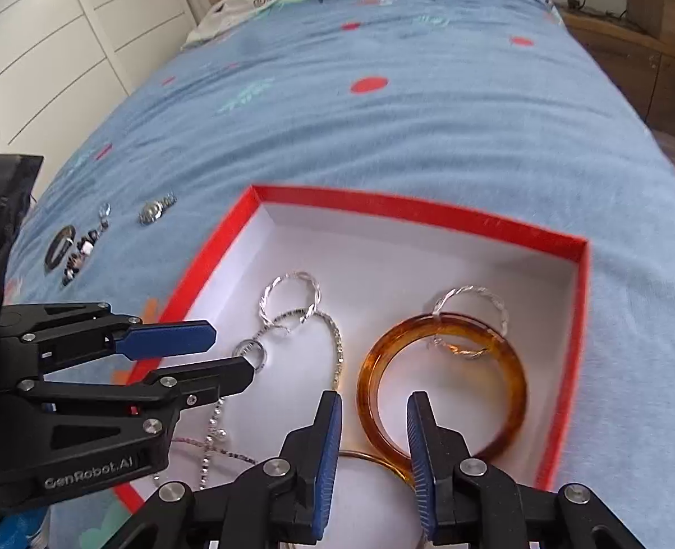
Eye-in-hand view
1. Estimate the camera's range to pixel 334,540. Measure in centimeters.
roughly 12.0 cm
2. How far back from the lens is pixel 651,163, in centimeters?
roughly 20.3 cm
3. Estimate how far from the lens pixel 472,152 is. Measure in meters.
roughly 0.234 m
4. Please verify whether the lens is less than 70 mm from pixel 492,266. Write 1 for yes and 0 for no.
0
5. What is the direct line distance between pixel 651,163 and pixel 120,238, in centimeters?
roughly 52.3 cm
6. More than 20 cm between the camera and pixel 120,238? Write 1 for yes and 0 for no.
1
